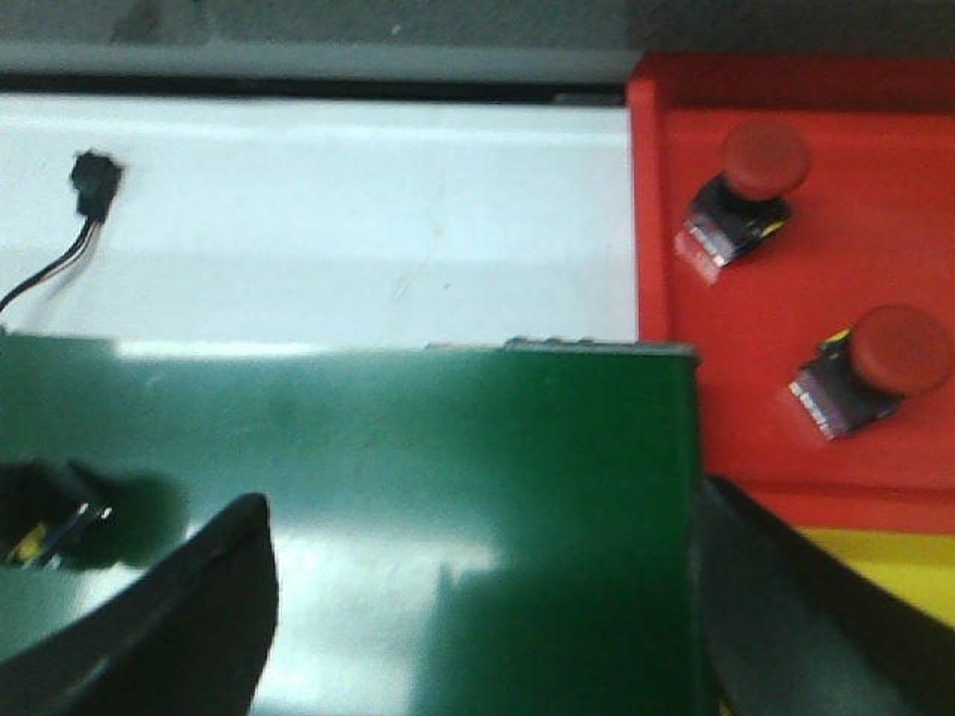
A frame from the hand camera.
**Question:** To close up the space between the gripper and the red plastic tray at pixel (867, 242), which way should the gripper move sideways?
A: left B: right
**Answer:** B: right

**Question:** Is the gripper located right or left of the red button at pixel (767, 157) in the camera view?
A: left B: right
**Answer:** A: left

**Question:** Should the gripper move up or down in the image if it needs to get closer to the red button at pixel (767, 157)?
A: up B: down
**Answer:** A: up

